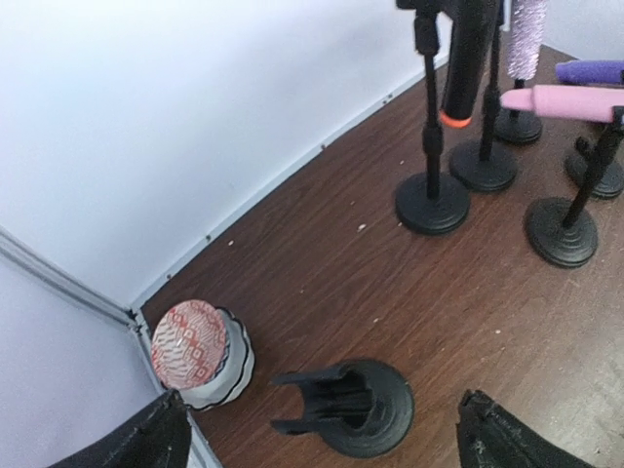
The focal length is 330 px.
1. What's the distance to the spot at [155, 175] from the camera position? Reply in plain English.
Along the camera's viewing axis, the spot at [155, 175] is 44.1 centimeters out.
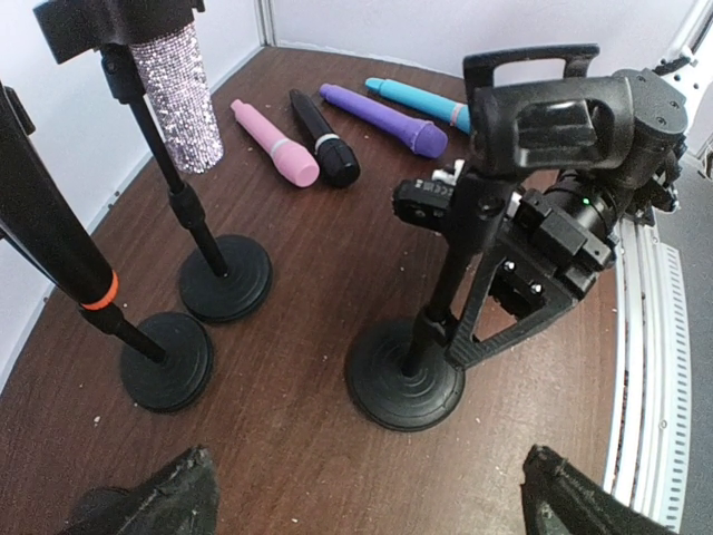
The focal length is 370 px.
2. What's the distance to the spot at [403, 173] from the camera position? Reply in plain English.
Along the camera's viewing axis, the spot at [403, 173] is 49.2 centimeters out.
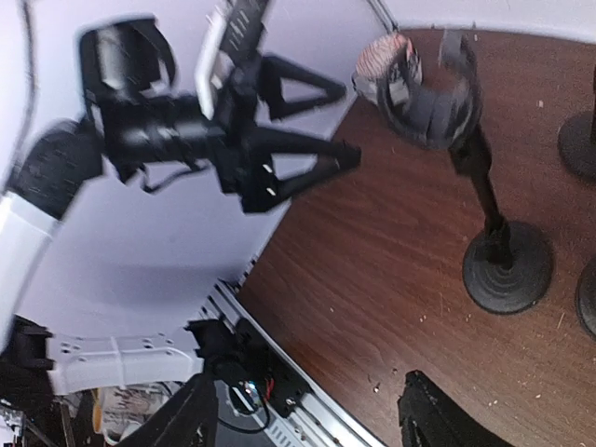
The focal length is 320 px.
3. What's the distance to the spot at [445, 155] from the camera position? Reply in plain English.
Along the camera's viewing axis, the spot at [445, 155] is 43.9 centimeters out.
